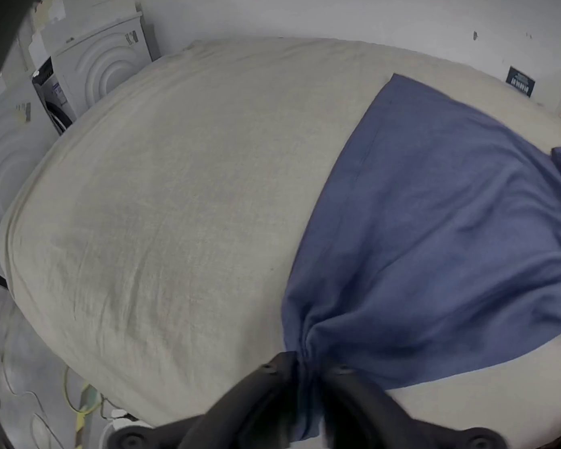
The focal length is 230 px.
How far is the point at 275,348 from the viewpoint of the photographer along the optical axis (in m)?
0.117

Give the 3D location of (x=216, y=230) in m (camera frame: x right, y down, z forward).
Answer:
(-0.049, 0.004, 0.171)

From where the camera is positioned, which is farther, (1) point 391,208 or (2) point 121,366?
(1) point 391,208

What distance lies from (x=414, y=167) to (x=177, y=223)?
224 mm

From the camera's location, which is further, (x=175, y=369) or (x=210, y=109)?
(x=210, y=109)

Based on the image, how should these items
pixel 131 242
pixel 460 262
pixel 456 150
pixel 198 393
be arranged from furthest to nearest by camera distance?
pixel 456 150, pixel 131 242, pixel 460 262, pixel 198 393

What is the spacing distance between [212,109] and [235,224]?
0.227 meters

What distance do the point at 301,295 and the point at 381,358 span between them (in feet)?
0.220

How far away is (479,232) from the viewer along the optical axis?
14.8cm

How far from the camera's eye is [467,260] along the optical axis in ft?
0.448

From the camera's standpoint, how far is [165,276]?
0.152 meters

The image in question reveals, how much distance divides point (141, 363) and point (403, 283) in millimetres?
186

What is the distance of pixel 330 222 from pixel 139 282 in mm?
153

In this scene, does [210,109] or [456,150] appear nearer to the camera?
[456,150]

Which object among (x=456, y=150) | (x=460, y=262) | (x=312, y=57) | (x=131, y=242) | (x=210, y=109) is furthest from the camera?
(x=312, y=57)

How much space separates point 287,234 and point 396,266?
0.263ft

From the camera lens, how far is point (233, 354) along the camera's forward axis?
0.117 meters

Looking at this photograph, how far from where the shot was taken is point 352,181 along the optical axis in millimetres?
189

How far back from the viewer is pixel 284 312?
130 mm

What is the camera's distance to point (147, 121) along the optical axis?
32.9cm

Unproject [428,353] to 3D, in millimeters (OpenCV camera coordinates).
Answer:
(96, 83, 111)

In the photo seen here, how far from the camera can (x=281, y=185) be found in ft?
0.630

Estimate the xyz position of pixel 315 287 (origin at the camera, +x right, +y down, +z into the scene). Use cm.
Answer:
(2.2, 4.0, 14.2)
